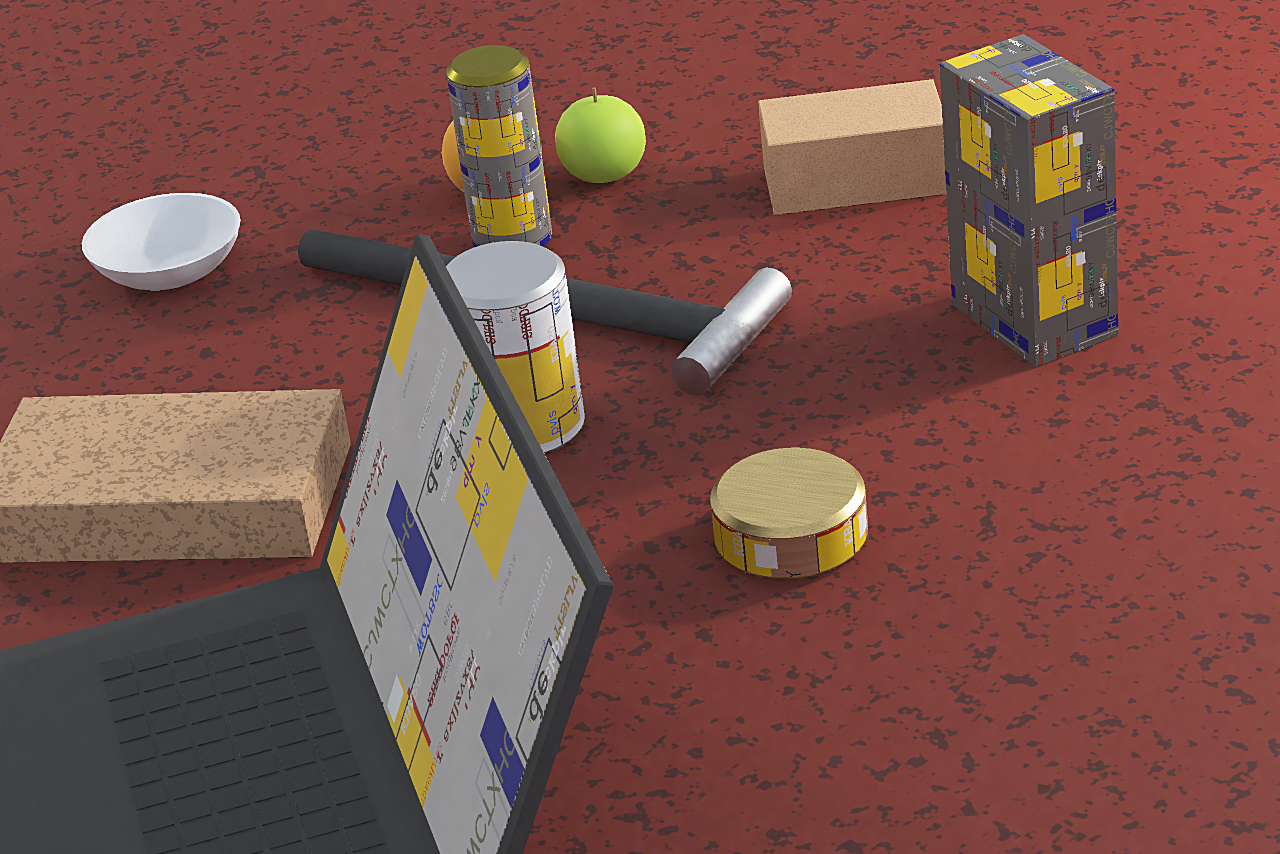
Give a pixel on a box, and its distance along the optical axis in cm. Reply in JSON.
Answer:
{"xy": [170, 475], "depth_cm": 168.7}

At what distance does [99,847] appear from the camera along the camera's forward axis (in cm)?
146.4

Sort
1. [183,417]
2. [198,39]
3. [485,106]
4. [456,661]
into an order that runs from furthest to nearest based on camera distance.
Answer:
1. [198,39]
2. [485,106]
3. [183,417]
4. [456,661]

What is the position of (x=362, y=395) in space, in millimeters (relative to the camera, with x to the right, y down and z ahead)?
(-170, -19, 1814)

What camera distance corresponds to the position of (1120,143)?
1983 millimetres

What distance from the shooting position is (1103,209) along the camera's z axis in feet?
5.677

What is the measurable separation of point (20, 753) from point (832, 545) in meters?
0.442

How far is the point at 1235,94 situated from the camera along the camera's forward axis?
79.68 inches

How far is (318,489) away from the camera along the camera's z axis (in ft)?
5.550

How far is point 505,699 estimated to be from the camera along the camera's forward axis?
1365 mm

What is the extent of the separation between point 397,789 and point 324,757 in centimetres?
4.8

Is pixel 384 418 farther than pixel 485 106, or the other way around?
pixel 485 106

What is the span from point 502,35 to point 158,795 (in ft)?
2.899

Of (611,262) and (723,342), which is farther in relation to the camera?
(611,262)

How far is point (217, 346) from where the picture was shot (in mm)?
1881

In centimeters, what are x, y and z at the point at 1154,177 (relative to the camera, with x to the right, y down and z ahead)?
(33.6, -16.3, 193.9)

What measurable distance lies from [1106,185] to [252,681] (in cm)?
57.2

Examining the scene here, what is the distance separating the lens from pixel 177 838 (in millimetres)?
1462
